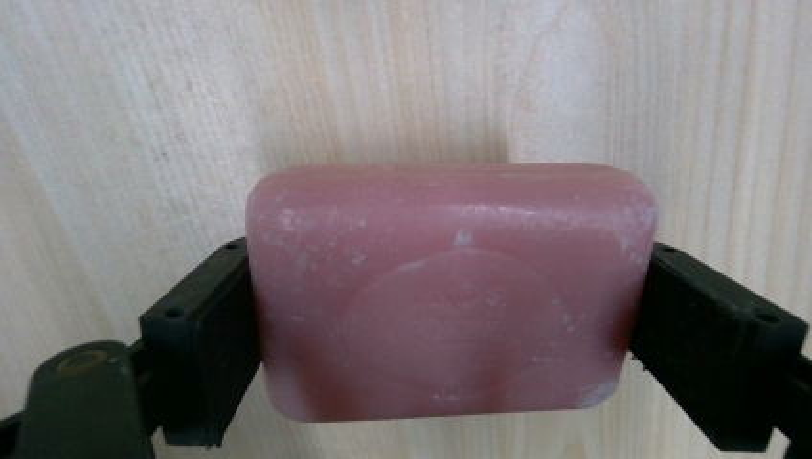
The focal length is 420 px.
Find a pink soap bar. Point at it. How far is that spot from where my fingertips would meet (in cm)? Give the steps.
Where the fingertips would meet: at (438, 253), depth ≈ 11.2 cm
Pink soap bar: at (449, 276), depth ≈ 7.0 cm
Forward = object depth - fingertip depth = 7.0 - 11.2 = -4.2 cm
Right of the fingertips ≈ -0.1 cm
Down from the fingertips ≈ 0.1 cm
Total distance = sqrt(forward^2 + right^2 + down^2) = sqrt((-4.2)^2 + (-0.1)^2 + 0.1^2) = 4.2 cm
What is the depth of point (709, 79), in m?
0.120
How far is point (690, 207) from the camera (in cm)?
13.3
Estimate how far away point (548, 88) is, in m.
0.117
